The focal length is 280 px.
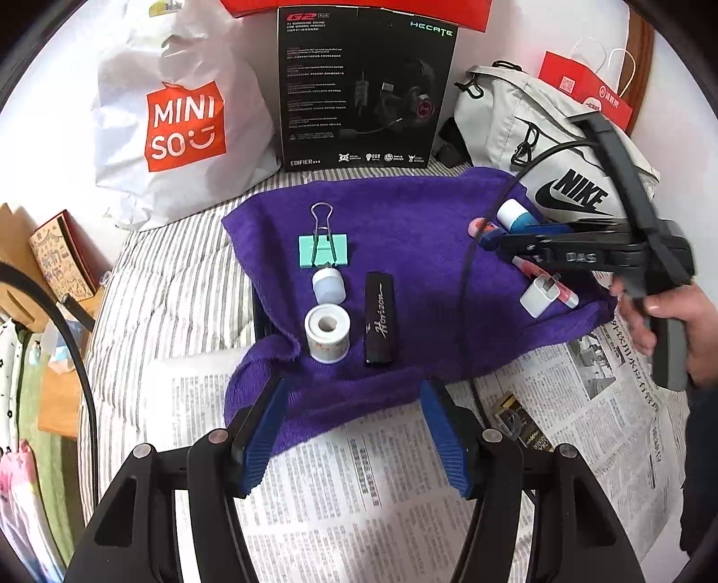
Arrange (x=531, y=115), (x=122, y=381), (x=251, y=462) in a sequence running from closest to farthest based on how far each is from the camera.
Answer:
(x=251, y=462) < (x=122, y=381) < (x=531, y=115)

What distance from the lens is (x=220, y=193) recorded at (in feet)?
0.884

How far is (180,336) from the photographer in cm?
19.7

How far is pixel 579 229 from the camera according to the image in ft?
0.614

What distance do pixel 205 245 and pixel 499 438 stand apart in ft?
0.967

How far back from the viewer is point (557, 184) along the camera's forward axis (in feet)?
0.895

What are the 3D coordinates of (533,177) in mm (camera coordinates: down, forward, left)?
(-182, 283, -242)

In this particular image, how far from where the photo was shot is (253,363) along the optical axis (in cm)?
14.9

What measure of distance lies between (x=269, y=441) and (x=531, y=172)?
0.404 metres

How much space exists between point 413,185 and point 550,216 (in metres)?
0.227

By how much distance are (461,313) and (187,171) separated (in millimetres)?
296

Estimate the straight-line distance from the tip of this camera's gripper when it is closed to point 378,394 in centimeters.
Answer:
3.0

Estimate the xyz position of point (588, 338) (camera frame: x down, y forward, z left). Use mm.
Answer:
(29, 214, -248)

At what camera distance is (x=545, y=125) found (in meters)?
0.236

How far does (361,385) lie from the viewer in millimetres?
149

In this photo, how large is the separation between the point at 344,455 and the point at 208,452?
0.113 m

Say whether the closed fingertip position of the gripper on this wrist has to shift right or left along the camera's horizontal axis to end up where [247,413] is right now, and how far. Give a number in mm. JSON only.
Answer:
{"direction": "left", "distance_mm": 37}

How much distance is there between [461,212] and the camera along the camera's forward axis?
0.971 feet

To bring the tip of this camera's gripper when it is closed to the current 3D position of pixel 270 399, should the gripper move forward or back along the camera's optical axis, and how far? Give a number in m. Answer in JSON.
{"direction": "back", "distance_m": 0.036}

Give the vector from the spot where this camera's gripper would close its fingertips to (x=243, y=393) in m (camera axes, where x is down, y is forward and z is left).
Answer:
(0.011, 0.012, 0.062)

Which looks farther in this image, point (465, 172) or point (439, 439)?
point (465, 172)

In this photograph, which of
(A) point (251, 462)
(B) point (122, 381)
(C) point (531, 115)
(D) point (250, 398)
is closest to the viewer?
(A) point (251, 462)

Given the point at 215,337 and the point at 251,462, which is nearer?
the point at 251,462

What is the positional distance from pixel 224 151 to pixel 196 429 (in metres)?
0.252

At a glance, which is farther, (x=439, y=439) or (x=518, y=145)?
(x=518, y=145)

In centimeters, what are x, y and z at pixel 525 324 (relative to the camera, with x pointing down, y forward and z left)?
(1.1, 21.5, -15.4)

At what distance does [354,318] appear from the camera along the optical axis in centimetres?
20.8
